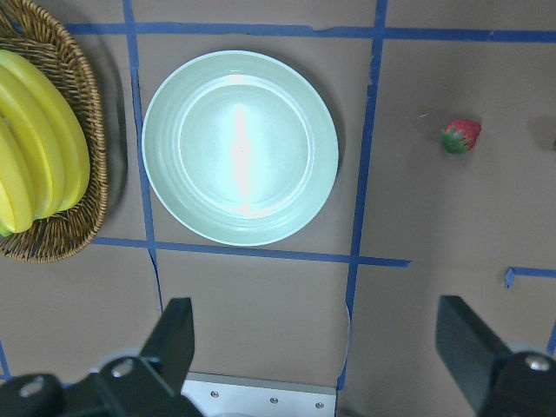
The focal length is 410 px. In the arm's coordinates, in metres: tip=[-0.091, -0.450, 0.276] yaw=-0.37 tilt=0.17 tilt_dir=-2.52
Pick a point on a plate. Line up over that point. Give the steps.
Plate: pixel (240, 141)
Where the gripper would land: (325, 157)
Gap right in the image ~ -0.088 m
Gap up in the image ~ 0.014 m
Image right, in the arm's axes = (cos(yaw), sin(yaw)) = (cos(-0.37), sin(-0.37)) = (0.932, -0.362)
Image up, in the arm's axes = (-sin(yaw), cos(yaw)) = (0.362, 0.932)
Move = gap right * image right + gap up * image up = -0.088 * (0.932, -0.362) + 0.014 * (0.362, 0.932) = (-0.077, 0.045) m
Goal = tip + move = (-0.091, -0.450) + (-0.077, 0.045) = (-0.168, -0.405) m
Distance to move = sqrt((-0.077)**2 + 0.045**2) = 0.089 m
Lined up to begin with (within 0.02 m)? 0.089 >= 0.02, so no
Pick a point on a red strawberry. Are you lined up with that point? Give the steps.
Red strawberry: pixel (460, 135)
Where the gripper would land: (325, 157)
Gap right in the image ~ 0.123 m
Gap up in the image ~ 0.023 m
Image right, in the arm's axes = (cos(yaw), sin(yaw)) = (cos(-0.37), sin(-0.37)) = (0.932, -0.362)
Image up, in the arm's axes = (-sin(yaw), cos(yaw)) = (0.362, 0.932)
Move = gap right * image right + gap up * image up = 0.123 * (0.932, -0.362) + 0.023 * (0.362, 0.932) = (0.123, -0.023) m
Goal = tip + move = (-0.091, -0.450) + (0.123, -0.023) = (0.032, -0.473) m
Distance to move = sqrt(0.123**2 + (-0.023)**2) = 0.125 m
Lined up (within 0.02 m)? 0.125 >= 0.02, so no
